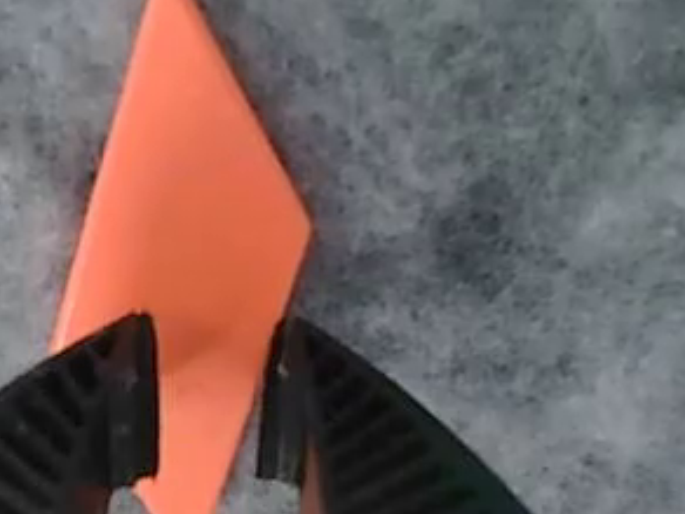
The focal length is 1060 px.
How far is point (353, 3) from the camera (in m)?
0.125
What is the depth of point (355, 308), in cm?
13.7
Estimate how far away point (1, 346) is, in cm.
14.0
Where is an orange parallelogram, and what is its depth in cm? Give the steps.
Pixel: (193, 210)
Edge pixels: (80, 235), (290, 296)
Size in the image = √((290 − 80)² + (296 − 235)²) = 219 px
Real size ≈ 2.6 cm
Distance = focal length × real size ÷ size in the image = 1060 × 2.6 ÷ 219 = 12.6 cm
